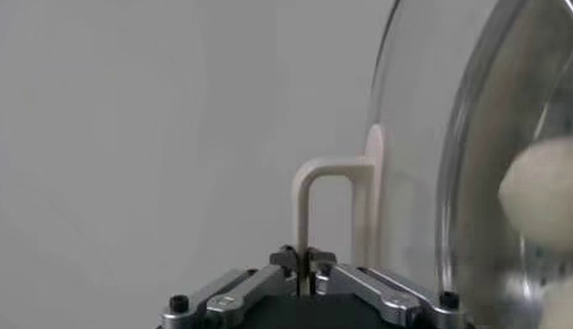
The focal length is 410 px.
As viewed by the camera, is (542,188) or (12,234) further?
(12,234)

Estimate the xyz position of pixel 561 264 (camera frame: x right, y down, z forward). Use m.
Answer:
(0.193, 0.070, 0.287)

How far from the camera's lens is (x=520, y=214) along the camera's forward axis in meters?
0.28

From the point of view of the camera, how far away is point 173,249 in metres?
0.51

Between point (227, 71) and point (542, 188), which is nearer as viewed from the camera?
point (542, 188)

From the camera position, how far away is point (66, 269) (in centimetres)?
50.6

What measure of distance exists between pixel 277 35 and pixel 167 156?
20.7 centimetres

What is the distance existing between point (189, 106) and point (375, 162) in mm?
327

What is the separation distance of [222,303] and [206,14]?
0.44m

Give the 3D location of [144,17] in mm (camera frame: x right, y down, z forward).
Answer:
(-180, -185, 508)

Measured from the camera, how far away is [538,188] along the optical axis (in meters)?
0.27

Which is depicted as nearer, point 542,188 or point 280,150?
point 542,188

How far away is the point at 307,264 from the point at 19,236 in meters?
0.44

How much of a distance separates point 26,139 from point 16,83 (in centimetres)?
7.1

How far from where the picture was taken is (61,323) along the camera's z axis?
50.8 centimetres

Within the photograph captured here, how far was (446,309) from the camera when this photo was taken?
148 mm

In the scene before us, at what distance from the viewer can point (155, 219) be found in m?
0.51

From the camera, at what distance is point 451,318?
5.69 inches

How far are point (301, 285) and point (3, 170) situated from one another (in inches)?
18.10

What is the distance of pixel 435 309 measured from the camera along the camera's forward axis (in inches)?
5.83

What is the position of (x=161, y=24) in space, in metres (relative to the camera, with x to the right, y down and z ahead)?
(-0.159, -0.177, 0.509)
